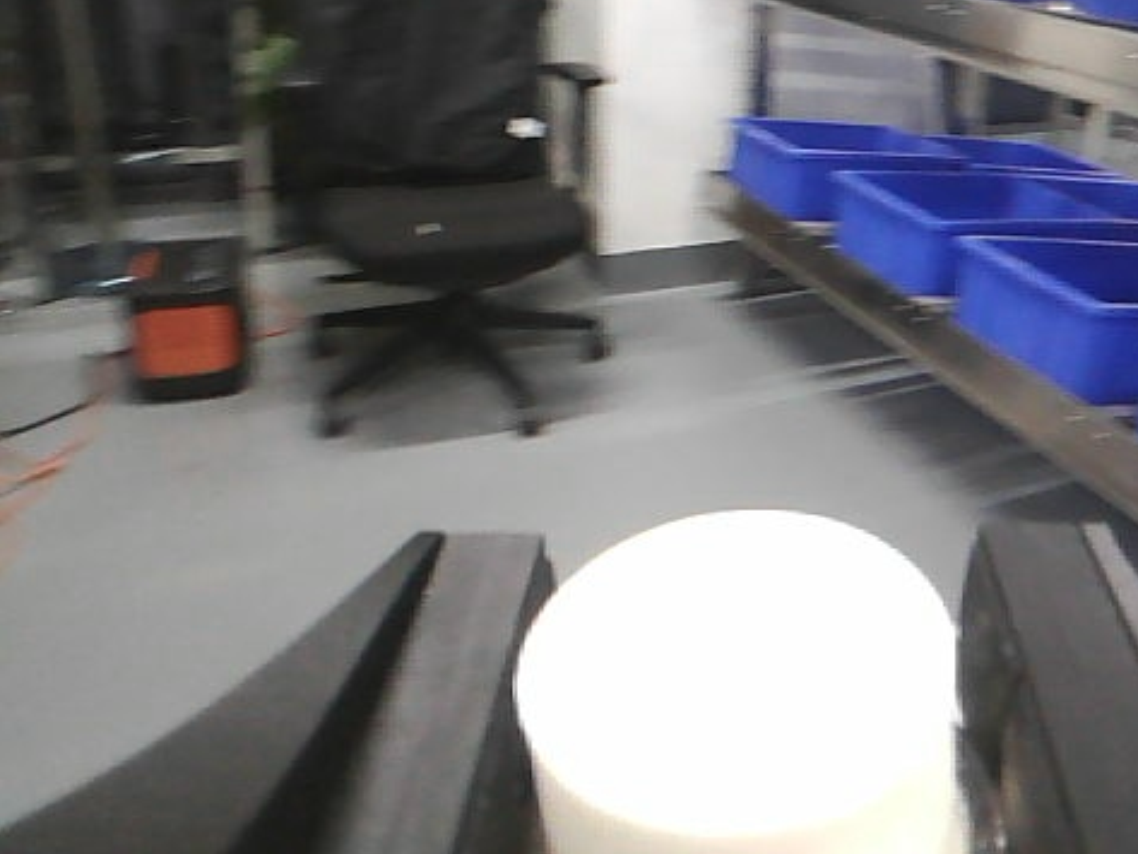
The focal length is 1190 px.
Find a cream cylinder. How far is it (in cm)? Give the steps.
Location: (737, 679)
Endpoints: (518, 702), (953, 702)
Size in pixels = 953 − 518 = 435 px
True size ≈ 3.4 cm
Depth = focal length × true size / size in pixels = 1190 × 3.4 / 435 = 9.3 cm
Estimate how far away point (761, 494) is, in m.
2.198
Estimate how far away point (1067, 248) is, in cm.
176.9
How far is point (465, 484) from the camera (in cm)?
217.7
